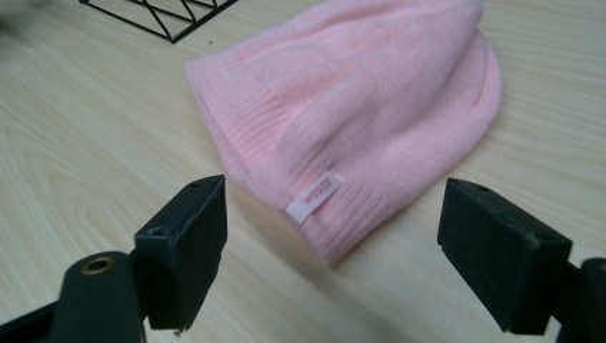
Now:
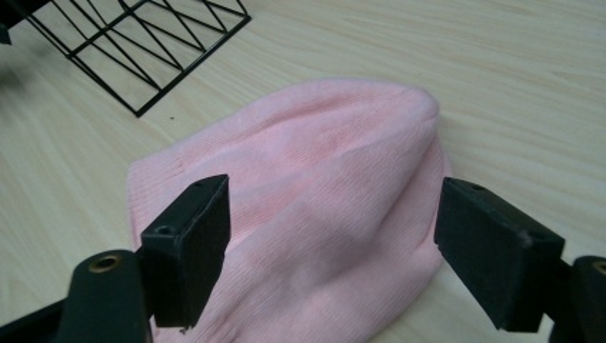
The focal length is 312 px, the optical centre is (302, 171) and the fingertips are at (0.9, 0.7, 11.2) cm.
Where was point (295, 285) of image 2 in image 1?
[375, 131]
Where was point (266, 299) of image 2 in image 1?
[354, 138]
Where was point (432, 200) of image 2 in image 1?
[481, 72]
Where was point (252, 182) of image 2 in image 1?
[320, 61]
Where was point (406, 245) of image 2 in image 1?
[464, 103]
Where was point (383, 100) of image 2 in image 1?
[429, 4]
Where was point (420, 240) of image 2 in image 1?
[474, 102]
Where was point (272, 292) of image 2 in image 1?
[358, 132]
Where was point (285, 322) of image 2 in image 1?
[370, 160]
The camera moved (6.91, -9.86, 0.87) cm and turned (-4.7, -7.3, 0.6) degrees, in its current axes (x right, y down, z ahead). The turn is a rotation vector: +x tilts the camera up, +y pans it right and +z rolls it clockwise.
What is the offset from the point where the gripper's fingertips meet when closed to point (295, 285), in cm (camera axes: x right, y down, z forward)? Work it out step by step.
In image 1: (375, 131)
Lens distortion: small
Corrected for the turn = (375, 131) rotated by (4.7, 7.3, -0.6) degrees = (419, 101)
Disparity in y = 101 - 285 = -184 px
Pixels from centre = 101 - 171 = -70 px
Depth = (focal length × move down - pixels from centre × move ahead) / disparity = (312 × (-9.86) - (-70) × 0.87) / (-184) = (-3076.32 - (-60.9)) / (-184) = -3015.42 / (-184) = 16.4 cm
Right of the camera = (x - centre x) × depth / focal length = (295 - 302) × 16.4 / 312 = -0.4 cm
Down from the camera = (y - centre y) × depth / focal length = (285 - 171) × 16.4 / 312 = 6.0 cm
Offset = (right, down, depth) - fingertips = (-0.4, 6.0, 16.4) - (0.9, 0.7, 11.2) = (-1.3, 5.3, 5.2) cm
Is that point where the fingertips would close? no
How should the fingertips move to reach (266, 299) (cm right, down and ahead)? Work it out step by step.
In image 1: (354, 138)
Lens distortion: small
Corrected for the turn = (354, 138) rotated by (4.7, 7.3, -0.6) degrees = (396, 110)
Disparity in y = 110 - 299 = -189 px
Pixels from centre = 110 - 171 = -61 px
Depth = (focal length × move down - pixels from centre × move ahead) / disparity = (312 × (-9.86) - (-61) × 0.87) / (-189) = (-3076.32 - (-53.07)) / (-189) = -3023.25 / (-189) = 16.0 cm
Right of the camera = (x - centre x) × depth / focal length = (266 - 302) × 16.0 / 312 = -1.8 cm
Down from the camera = (y - centre y) × depth / focal length = (299 - 171) × 16.0 / 312 = 6.6 cm
Offset = (right, down, depth) - fingertips = (-1.8, 6.6, 16.0) - (0.9, 0.7, 11.2) = (-2.7, 5.9, 4.8) cm
Is that point where the fingertips would close? no
